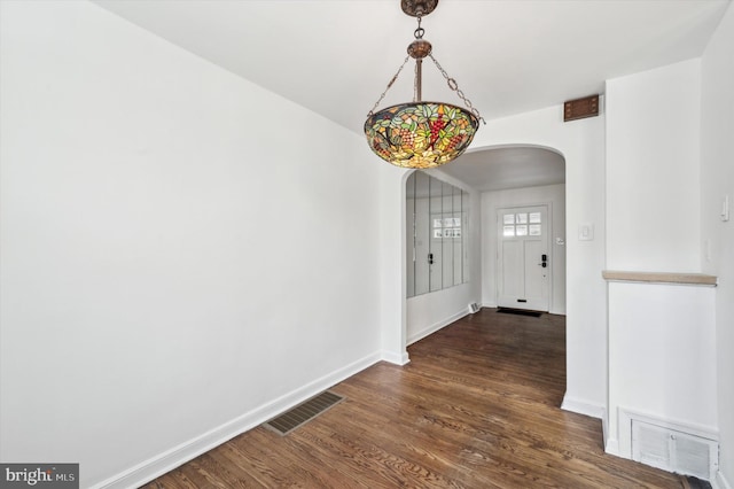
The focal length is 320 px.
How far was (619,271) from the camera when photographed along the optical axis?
6.97ft

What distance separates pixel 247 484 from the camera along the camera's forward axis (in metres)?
1.73

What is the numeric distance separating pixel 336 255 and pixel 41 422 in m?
2.11

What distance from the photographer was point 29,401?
1.40m

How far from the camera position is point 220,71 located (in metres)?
2.12

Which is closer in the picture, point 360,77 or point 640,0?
point 640,0

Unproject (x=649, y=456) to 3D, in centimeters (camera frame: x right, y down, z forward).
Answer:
(167, 125, 188)

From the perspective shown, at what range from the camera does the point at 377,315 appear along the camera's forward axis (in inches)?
141

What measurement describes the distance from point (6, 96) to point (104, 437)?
1.63 meters

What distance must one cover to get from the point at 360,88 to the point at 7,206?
2072 millimetres

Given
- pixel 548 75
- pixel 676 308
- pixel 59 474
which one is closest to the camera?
pixel 59 474

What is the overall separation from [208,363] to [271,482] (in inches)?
31.1

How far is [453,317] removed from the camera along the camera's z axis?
17.9 ft

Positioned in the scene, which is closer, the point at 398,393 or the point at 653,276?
the point at 653,276

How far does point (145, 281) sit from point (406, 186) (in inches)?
116

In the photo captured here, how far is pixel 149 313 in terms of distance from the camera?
1.77 metres

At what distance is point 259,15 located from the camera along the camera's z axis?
1644mm

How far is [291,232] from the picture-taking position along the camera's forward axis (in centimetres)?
261

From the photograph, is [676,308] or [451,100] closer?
[676,308]

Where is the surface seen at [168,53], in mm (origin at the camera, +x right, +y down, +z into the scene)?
(-1157, -1111, 1854)

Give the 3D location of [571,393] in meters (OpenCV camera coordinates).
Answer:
(1.62, 1.18, 2.53)

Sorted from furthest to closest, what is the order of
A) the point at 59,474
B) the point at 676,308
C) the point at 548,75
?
1. the point at 548,75
2. the point at 676,308
3. the point at 59,474

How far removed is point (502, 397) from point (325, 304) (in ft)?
5.64
